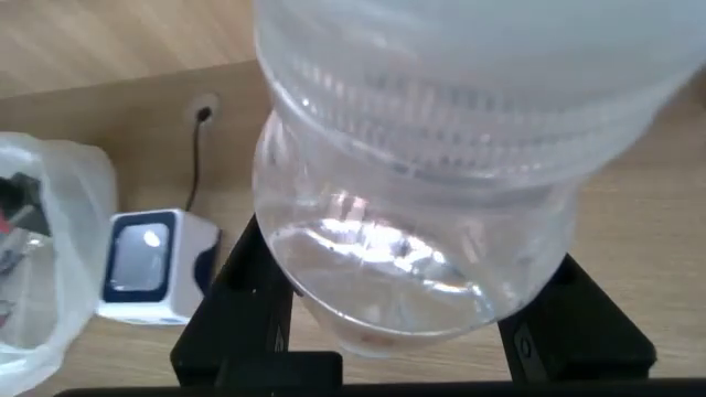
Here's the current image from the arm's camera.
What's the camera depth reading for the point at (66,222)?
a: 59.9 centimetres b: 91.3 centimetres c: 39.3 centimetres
c
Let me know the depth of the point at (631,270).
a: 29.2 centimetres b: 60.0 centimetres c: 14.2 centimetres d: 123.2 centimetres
a
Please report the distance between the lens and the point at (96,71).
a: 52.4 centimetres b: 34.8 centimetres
a
